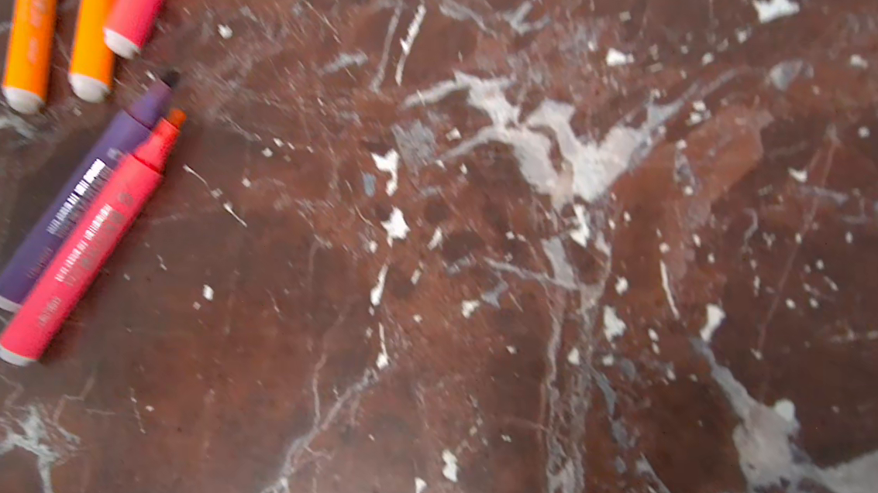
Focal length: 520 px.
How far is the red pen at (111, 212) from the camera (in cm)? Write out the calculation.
Physical size ≈ 12.3 cm
Opposite edges: (8, 362), (180, 113)
Size in the image = √((180 − 8)² + (362 − 113)²) = 303 px
Distance = focal length × physical size / size in the image = 520 × 12.3 / 303 = 21.1 cm
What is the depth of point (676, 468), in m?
0.152
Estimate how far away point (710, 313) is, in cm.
15.8
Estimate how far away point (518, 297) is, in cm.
17.6
